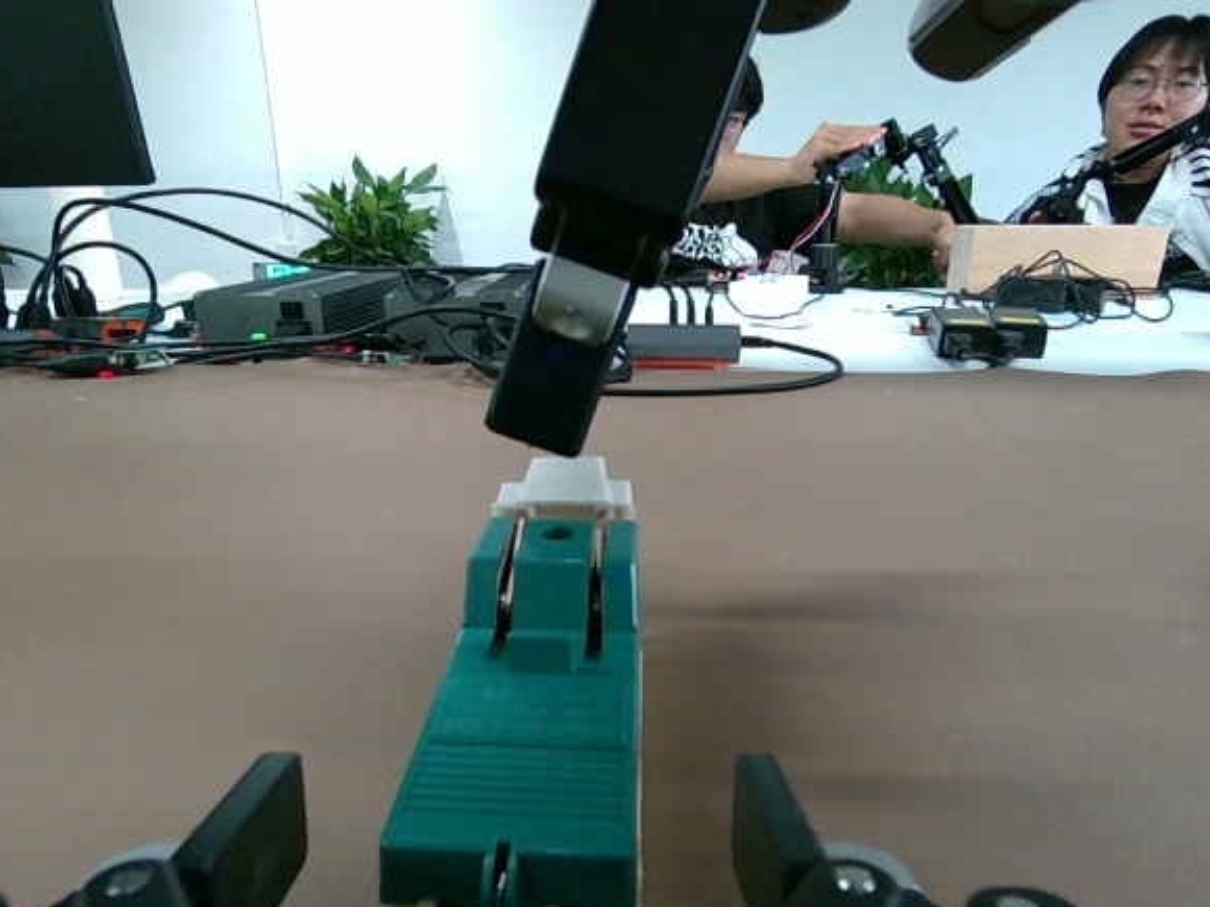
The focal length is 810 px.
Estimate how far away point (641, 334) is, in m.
0.668
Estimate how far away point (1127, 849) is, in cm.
16.9
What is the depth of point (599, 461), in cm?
24.3
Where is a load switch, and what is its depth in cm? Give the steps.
Pixel: (522, 720)
Edges: (426, 717), (641, 717)
Apparent size = 641 − 426 = 215 px
Real size ≈ 4.4 cm
Distance from the camera = focal length × real size / apparent size = 810 × 4.4 / 215 = 16.6 cm
